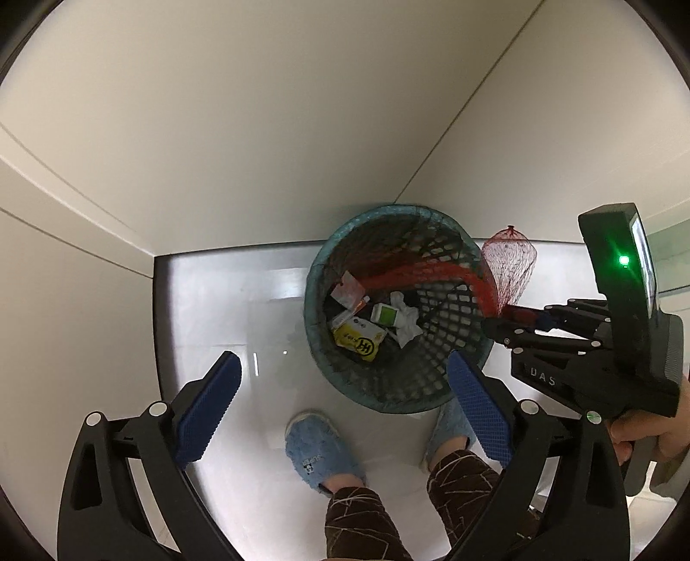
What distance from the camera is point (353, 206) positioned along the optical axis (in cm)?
35.4

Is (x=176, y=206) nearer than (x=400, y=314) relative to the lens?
Yes

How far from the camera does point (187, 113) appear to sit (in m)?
0.143

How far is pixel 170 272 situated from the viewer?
1.718 ft

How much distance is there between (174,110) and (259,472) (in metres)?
0.670

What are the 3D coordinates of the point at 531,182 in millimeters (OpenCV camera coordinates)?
(263, -140, 280)

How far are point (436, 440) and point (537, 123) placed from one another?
1.964ft

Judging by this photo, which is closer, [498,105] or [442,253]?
[498,105]

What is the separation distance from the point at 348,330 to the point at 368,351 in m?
0.059

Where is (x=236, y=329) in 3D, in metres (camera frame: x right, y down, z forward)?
(-0.225, 0.096, 0.528)

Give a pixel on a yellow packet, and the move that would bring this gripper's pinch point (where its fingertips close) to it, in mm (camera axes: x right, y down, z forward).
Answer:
[360, 342], offset (36, 83, 389)

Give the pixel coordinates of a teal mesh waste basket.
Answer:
[308, 302]

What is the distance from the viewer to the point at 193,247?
0.430 m

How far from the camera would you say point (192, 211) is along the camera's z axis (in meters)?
0.300

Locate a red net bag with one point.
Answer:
(510, 263)

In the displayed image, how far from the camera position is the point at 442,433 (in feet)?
1.608

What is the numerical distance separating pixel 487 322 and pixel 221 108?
27.2 cm

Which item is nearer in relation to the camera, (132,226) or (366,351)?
(132,226)

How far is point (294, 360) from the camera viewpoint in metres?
0.535

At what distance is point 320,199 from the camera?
0.324 metres
